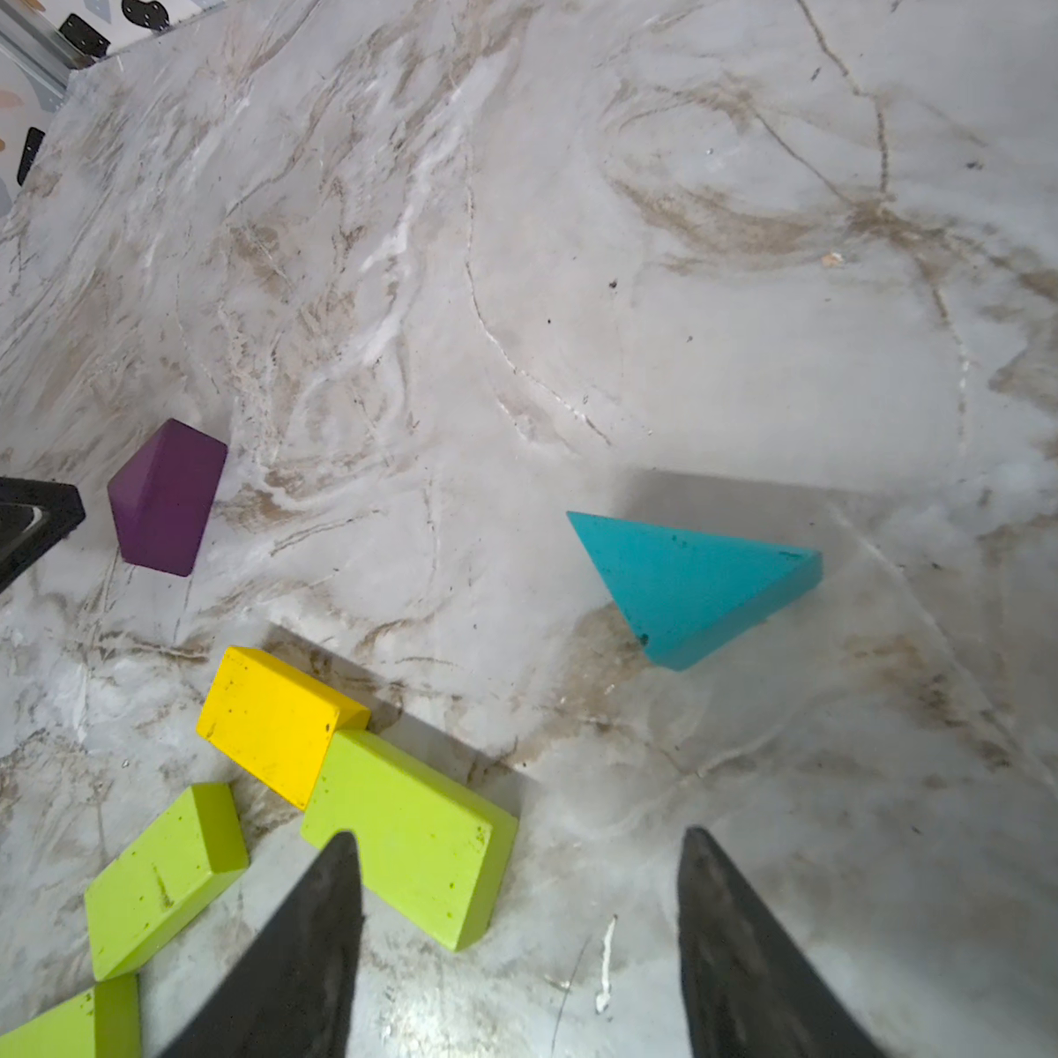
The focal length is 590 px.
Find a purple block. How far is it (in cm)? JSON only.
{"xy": [165, 482], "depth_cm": 24.1}
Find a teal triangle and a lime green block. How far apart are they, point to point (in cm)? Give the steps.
Teal triangle: at (694, 585), depth ≈ 12.9 cm
Lime green block: at (435, 835), depth ≈ 15.5 cm
Gap in the image plane ≈ 8.7 cm
Depth gap = 15.5 - 12.9 = 2.6 cm
Total distance = √(gap in the image plane² + depth gap²) = √(8.7² + 2.6²) = 9.1 cm
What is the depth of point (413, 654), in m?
0.19
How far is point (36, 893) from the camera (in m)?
0.24
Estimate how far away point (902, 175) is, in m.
0.16
